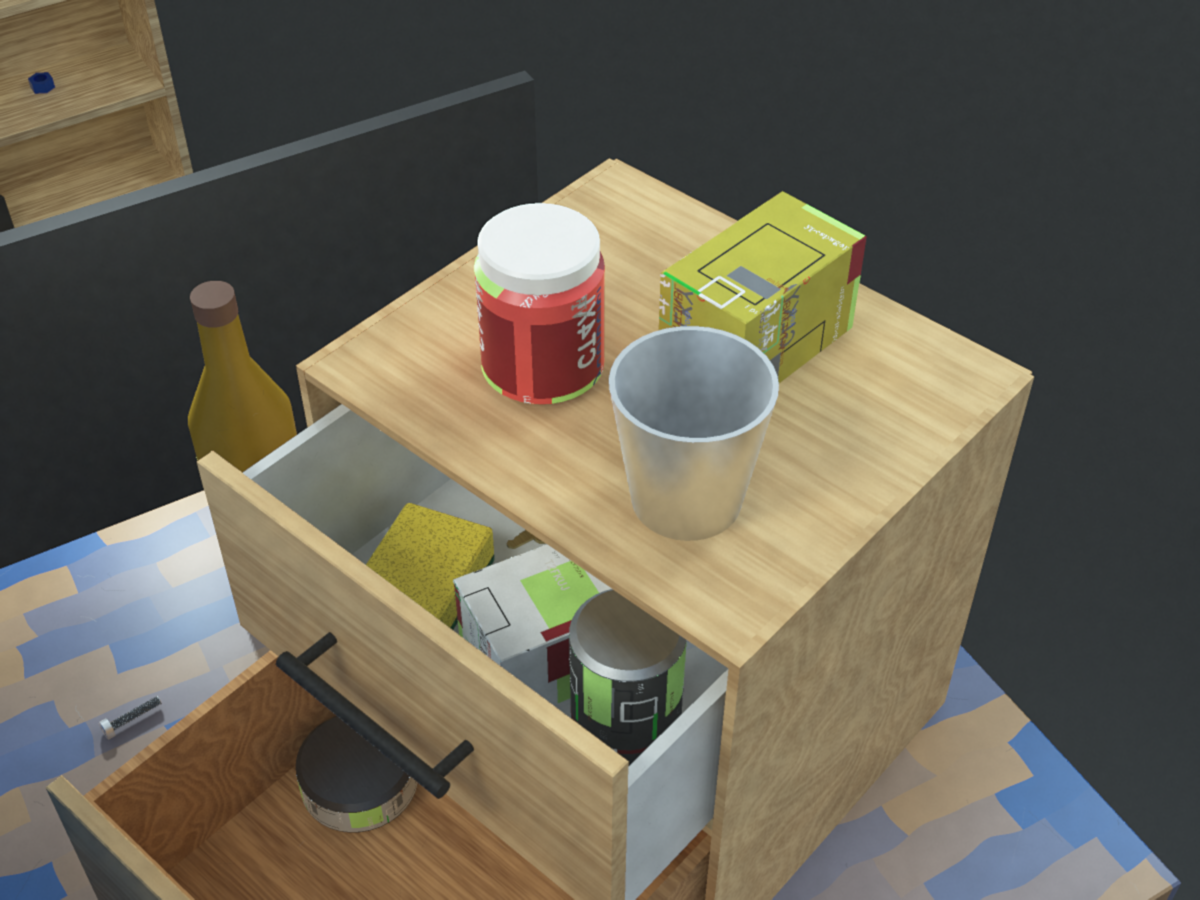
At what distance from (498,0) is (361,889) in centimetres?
277.0

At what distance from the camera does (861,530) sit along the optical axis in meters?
0.860

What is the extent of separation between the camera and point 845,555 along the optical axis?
2.778ft

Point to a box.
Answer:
(771, 282)

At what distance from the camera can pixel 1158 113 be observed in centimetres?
318.8

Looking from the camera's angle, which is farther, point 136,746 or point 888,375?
point 136,746

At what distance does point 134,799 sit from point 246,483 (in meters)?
0.256

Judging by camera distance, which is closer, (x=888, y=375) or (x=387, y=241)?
(x=888, y=375)

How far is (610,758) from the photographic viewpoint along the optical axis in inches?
30.18

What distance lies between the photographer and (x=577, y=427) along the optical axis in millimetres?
917

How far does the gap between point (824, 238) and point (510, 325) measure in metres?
0.198

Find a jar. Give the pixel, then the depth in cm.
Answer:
(540,303), 86.9 cm

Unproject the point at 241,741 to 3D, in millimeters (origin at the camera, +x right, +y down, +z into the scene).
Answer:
(-248, 202, 1071)

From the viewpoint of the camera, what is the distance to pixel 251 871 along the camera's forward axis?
108.0 centimetres

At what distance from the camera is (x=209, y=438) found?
1.121 metres

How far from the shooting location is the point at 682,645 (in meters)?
0.861

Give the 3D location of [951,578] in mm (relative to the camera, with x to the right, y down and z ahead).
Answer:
(234, 85, 1029)

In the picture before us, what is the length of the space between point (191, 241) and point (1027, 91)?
2.242 metres
